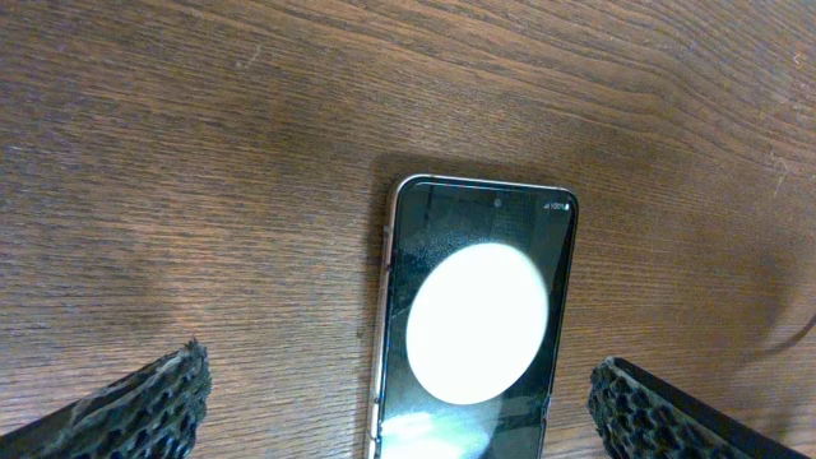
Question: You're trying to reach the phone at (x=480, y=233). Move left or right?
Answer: right

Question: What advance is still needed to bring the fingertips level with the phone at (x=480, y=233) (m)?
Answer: 0.047 m

